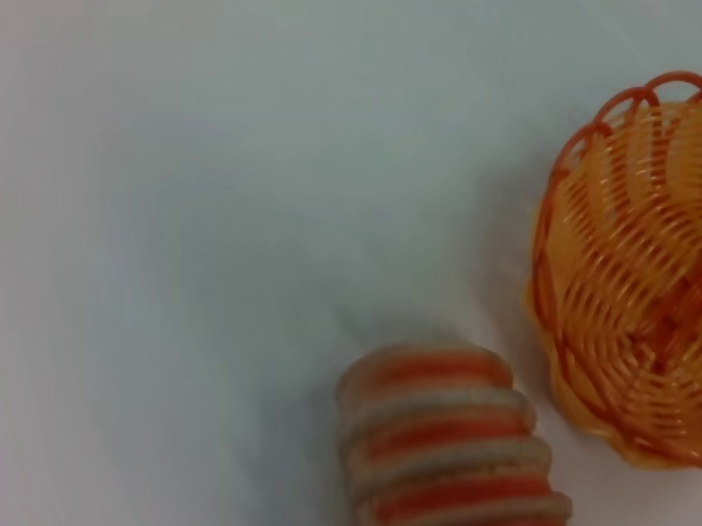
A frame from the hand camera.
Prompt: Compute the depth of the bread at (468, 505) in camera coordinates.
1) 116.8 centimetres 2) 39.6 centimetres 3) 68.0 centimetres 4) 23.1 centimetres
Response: 4

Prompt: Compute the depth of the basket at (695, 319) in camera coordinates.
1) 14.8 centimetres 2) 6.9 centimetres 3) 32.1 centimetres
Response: 3

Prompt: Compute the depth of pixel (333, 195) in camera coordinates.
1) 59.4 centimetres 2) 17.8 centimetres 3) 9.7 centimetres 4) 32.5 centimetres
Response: 4

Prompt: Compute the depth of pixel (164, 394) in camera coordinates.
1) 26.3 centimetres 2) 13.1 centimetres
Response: 1

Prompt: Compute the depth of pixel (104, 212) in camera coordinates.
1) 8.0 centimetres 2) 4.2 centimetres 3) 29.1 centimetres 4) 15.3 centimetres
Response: 3

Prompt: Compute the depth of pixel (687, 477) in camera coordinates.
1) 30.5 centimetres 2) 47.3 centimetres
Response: 1

